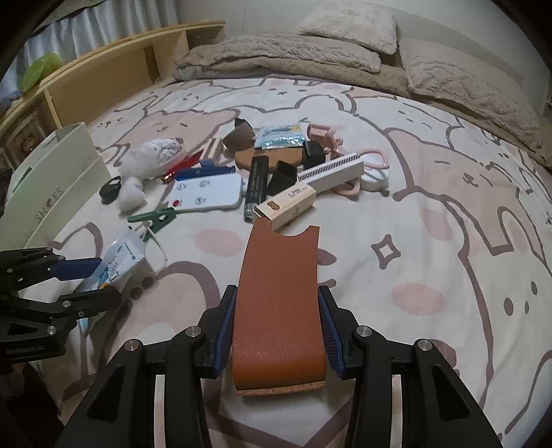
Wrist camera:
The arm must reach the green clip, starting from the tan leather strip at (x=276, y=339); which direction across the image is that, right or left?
left
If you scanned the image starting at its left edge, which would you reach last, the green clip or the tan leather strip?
the tan leather strip
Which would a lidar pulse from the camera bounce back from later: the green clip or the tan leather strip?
the green clip
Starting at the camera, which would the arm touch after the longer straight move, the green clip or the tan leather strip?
the green clip
